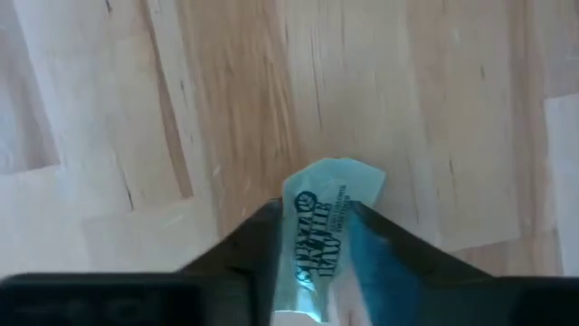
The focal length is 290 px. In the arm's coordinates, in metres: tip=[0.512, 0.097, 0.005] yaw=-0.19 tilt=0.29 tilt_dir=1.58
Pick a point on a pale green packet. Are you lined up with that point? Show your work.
Pale green packet: pixel (336, 181)
Spot straight below the gripper: (318, 217)
Error right in the picture ≈ 0.007 m
Error up in the picture ≈ 0.013 m
Picture right, in the arm's axes = (cos(yaw), sin(yaw)) = (cos(-0.19), sin(-0.19)) = (0.982, -0.189)
Picture up, in the arm's axes = (-sin(yaw), cos(yaw)) = (0.189, 0.982)
Move = error right · picture right + error up · picture up = 0.007 · (0.982, -0.189) + 0.013 · (0.189, 0.982) = (0.009, 0.011) m
New position = tip + move = (0.512, 0.097) + (0.009, 0.011) = (0.521, 0.108) m
Length of the move = √(0.009² + 0.011²) = 0.014 m
Lined up (within 0.02 m)? 0.014 < 0.02, so yes
